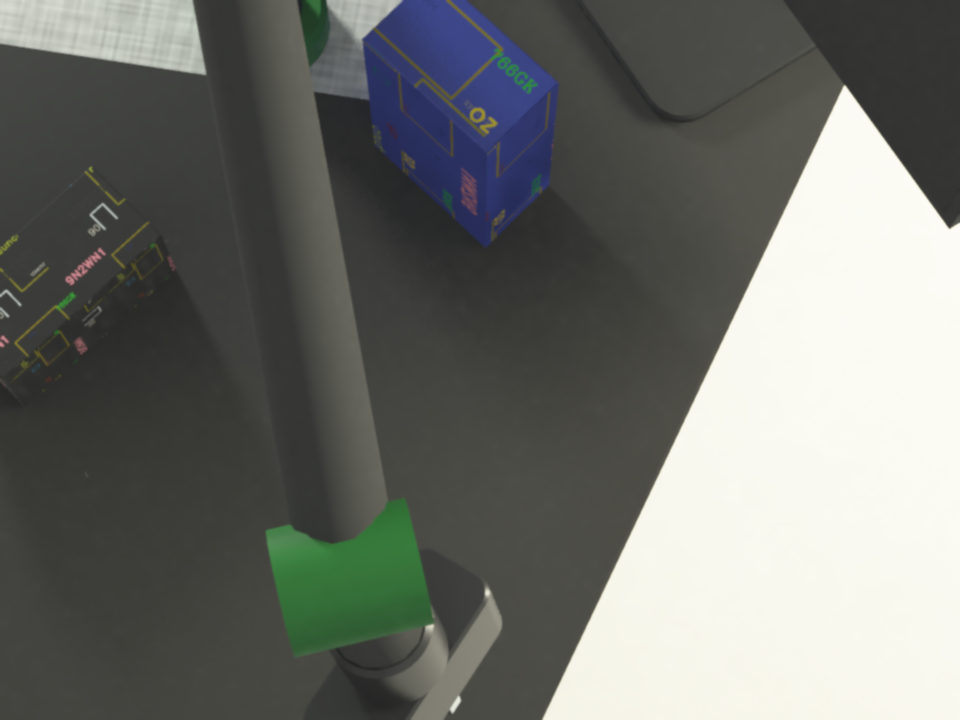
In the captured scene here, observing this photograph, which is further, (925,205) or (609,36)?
(925,205)

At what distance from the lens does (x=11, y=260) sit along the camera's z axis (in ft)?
4.500

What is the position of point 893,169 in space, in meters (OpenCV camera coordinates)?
(0.432, -0.199, 2.417)

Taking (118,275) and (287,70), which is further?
(118,275)

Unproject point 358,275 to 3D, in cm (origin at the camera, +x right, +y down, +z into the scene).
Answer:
(-7.6, -5.3, 144.5)

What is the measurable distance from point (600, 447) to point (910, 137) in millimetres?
266

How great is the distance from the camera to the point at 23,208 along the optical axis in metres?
1.455

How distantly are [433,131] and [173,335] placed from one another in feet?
0.739

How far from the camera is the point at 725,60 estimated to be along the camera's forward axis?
1471 millimetres

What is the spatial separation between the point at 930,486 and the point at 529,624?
1033 millimetres

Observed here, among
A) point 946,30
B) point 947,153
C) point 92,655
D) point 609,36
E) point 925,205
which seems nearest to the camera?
point 946,30

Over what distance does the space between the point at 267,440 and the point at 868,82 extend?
0.420 meters

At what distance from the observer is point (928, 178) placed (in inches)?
52.69

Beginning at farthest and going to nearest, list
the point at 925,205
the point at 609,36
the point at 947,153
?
the point at 925,205 → the point at 609,36 → the point at 947,153

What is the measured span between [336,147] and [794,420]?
993mm

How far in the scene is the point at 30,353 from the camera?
135.8 cm

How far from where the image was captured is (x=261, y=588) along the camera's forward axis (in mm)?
1395

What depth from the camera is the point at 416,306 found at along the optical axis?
1440mm

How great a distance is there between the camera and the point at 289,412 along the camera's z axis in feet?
3.219

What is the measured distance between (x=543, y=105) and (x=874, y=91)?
197 mm

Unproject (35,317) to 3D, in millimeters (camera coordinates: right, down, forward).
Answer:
(-262, -25, 1363)

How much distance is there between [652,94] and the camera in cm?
146.5

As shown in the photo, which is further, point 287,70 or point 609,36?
point 609,36
